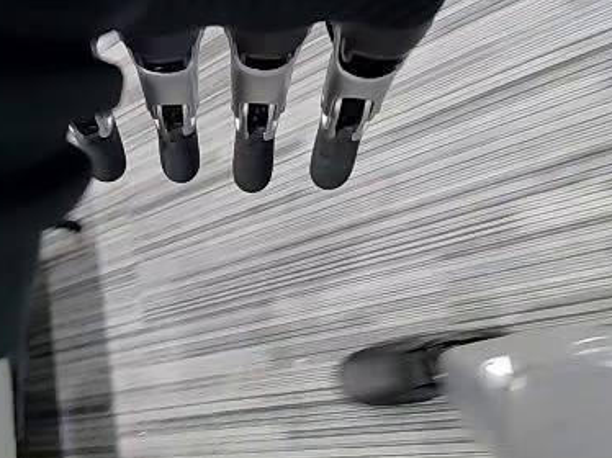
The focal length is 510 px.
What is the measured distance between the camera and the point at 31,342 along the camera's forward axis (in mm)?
874

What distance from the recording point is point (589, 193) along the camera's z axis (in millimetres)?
562

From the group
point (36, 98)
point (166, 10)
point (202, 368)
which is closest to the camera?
point (36, 98)

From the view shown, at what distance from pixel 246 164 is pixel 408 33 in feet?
0.34

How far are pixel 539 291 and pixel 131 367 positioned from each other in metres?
0.56

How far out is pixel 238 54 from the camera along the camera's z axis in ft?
0.51

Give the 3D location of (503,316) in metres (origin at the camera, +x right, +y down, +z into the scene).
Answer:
(0.198, 0.093, 0.568)

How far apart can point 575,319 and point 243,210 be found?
40.2 centimetres

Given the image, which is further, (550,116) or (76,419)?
(76,419)

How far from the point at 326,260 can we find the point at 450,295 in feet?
0.49

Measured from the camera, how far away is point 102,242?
0.83 meters

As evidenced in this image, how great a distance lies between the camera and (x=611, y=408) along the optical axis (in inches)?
10.66

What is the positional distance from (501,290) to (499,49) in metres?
0.26

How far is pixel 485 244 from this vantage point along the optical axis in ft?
1.93

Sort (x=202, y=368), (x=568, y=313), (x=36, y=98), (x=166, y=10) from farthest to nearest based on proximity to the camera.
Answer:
(x=202, y=368)
(x=568, y=313)
(x=166, y=10)
(x=36, y=98)

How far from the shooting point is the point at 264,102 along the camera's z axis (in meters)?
0.18

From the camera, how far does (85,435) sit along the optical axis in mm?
774

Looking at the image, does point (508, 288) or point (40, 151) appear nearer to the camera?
point (40, 151)

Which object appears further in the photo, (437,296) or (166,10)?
(437,296)

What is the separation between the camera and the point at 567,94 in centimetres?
58.9

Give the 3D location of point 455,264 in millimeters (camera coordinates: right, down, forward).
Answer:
(158, 41, 596)

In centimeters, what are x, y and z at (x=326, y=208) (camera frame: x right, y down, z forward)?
(2.3, -2.4, 67.0)

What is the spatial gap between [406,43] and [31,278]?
3.45 inches
